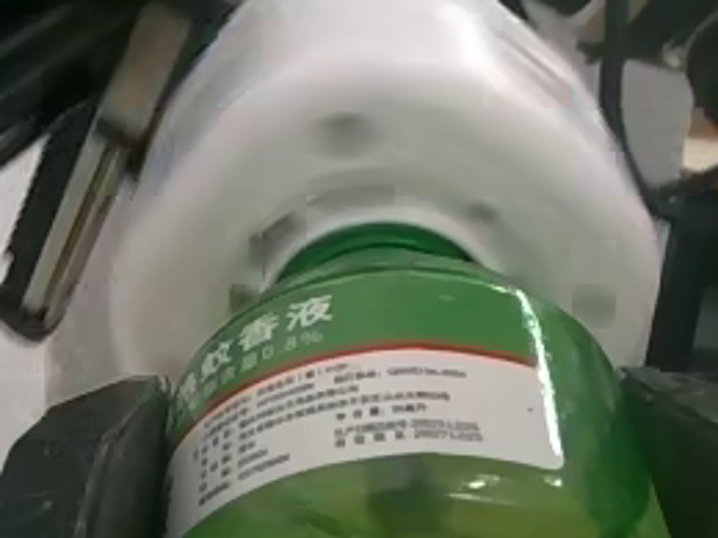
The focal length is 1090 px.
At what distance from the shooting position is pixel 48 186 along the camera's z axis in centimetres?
15.3

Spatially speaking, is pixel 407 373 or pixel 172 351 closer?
pixel 407 373

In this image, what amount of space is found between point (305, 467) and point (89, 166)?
87 millimetres

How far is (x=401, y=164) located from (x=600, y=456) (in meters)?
0.033

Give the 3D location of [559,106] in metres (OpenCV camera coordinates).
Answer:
(0.018, -0.015, 0.102)

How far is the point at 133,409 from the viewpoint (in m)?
0.082

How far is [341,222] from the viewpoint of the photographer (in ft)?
0.324

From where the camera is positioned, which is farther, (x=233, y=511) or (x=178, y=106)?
(x=178, y=106)

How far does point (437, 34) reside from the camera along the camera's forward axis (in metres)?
0.099

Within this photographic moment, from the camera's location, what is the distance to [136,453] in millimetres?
80

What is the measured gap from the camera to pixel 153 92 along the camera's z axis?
14.0 cm

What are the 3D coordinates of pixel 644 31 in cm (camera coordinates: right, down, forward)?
(7.2, -5.9, 28.1)

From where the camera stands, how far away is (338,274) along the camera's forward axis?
8.7 centimetres

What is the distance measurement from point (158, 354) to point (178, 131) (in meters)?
0.022

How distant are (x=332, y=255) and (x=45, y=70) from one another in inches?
1.53

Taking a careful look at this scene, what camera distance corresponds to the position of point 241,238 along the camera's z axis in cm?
10.1

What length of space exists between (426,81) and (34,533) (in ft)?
0.166

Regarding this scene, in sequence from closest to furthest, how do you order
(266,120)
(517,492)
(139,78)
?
(517,492)
(266,120)
(139,78)

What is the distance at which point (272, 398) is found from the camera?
0.079 metres

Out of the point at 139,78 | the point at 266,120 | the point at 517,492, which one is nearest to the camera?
the point at 517,492

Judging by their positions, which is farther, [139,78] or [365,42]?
[139,78]

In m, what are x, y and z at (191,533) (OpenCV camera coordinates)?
(-0.012, 0.018, 0.074)
